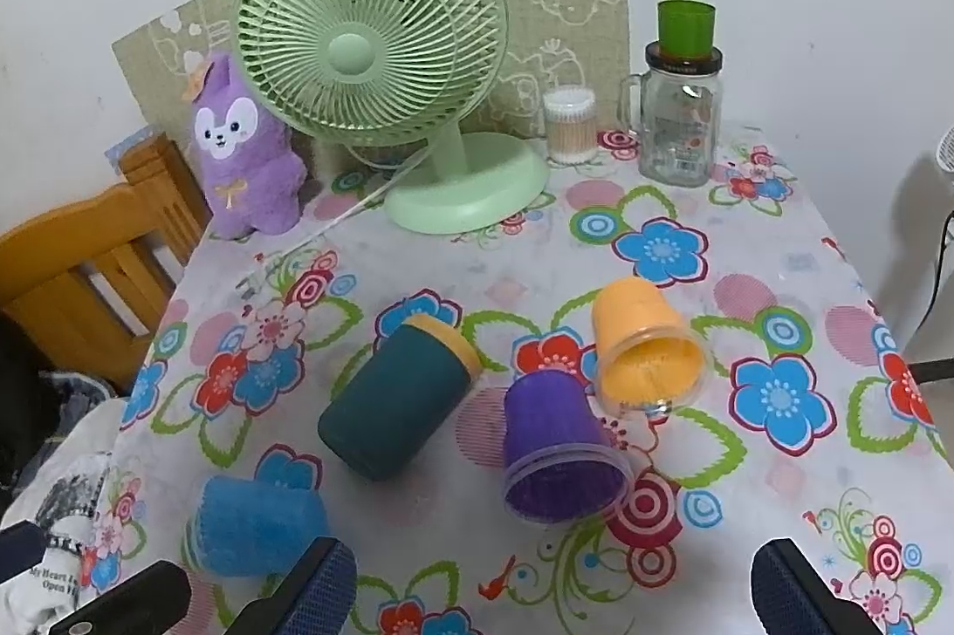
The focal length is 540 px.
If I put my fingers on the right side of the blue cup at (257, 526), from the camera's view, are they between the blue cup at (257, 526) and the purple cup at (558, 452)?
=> yes
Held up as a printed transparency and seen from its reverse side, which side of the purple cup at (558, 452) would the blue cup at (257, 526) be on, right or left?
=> right
